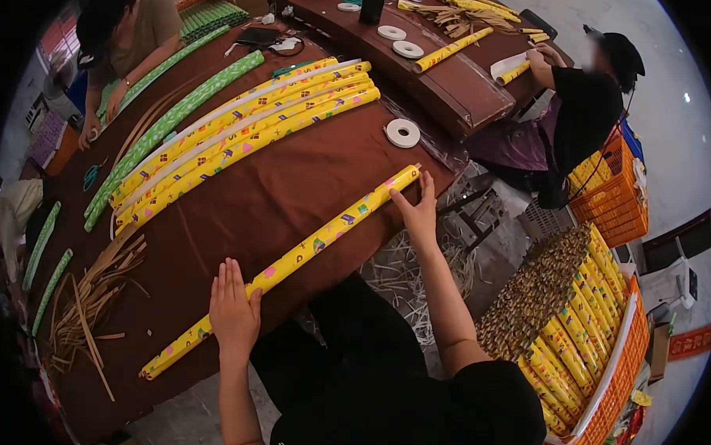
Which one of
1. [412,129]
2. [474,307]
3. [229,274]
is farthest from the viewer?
[474,307]

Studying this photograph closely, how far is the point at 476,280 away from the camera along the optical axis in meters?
1.483

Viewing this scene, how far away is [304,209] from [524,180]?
2.607 ft

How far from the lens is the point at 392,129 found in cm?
49.5

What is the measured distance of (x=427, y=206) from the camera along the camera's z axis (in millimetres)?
406

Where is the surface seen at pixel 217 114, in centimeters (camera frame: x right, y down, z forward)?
(-31.2, -24.3, 44.1)

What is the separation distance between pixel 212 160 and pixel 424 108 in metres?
0.495

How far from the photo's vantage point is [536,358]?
37.8 centimetres

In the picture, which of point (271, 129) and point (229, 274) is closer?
point (229, 274)

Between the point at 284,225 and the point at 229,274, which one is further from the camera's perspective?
the point at 284,225

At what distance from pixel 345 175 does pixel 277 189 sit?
0.436 feet

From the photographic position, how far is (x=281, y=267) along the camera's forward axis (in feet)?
1.212

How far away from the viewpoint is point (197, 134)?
417 mm

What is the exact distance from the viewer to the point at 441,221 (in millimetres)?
1295

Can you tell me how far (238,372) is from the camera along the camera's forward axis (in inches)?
11.32

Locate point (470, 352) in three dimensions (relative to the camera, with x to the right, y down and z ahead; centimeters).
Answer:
(18.2, 20.6, 31.2)

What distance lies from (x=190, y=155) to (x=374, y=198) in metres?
0.396

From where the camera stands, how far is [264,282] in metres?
0.356

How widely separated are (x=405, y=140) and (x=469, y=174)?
1.119m

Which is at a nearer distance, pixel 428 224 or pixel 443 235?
pixel 428 224

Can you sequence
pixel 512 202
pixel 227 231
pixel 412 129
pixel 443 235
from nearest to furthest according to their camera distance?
pixel 227 231
pixel 412 129
pixel 512 202
pixel 443 235

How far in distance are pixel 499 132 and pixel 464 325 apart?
29.64 inches

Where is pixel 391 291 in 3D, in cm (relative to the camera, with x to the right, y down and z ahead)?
(17.5, 33.9, 114.6)
